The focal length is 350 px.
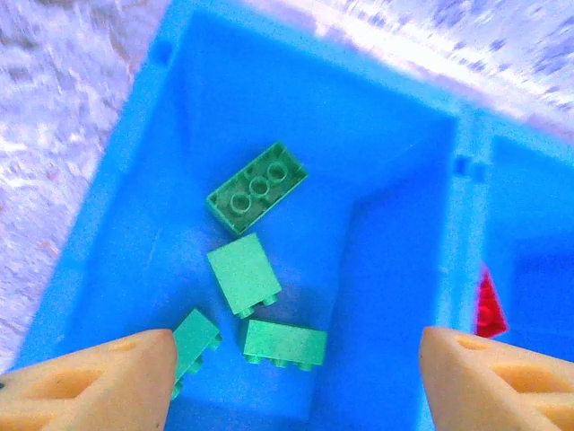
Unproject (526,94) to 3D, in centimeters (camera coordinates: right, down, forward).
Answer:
(24.3, -12.6, 36.1)

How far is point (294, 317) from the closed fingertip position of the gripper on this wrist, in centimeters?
14.9

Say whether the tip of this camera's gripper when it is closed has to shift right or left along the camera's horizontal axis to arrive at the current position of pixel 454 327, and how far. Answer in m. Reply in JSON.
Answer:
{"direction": "right", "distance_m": 0.067}

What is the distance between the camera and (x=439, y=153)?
17.9 centimetres

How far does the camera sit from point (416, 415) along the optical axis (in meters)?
0.136

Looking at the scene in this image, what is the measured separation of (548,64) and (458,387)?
384 millimetres

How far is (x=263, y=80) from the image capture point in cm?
18.0

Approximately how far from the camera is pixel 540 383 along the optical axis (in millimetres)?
68

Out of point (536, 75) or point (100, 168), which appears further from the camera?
point (536, 75)

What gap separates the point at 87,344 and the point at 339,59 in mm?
161

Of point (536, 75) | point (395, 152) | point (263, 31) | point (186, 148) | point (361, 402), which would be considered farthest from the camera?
point (536, 75)

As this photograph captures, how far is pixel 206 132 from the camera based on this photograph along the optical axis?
246 millimetres

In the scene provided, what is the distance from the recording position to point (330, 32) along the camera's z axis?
0.302m

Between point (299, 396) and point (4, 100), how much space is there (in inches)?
10.58

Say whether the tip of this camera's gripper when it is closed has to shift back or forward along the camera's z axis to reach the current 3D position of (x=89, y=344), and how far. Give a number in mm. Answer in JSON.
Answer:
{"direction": "forward", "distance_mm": 46}

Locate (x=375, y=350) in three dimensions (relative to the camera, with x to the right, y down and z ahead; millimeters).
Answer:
(43, 68, 178)

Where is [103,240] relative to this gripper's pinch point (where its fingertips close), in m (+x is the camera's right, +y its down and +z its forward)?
(-0.069, -0.026, 0.033)

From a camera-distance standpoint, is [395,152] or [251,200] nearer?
[395,152]

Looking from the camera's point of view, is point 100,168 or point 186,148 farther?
point 186,148

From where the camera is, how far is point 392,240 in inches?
7.76

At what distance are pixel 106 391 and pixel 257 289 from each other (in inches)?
5.68

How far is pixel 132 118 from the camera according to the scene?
0.428 ft

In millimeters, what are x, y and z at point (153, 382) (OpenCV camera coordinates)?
(-32, 39, 81)

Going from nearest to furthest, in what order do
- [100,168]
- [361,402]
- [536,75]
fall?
[100,168]
[361,402]
[536,75]

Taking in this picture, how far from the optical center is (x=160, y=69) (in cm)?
13.8

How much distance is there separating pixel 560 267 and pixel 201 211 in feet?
0.866

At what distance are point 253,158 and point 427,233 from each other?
0.442ft
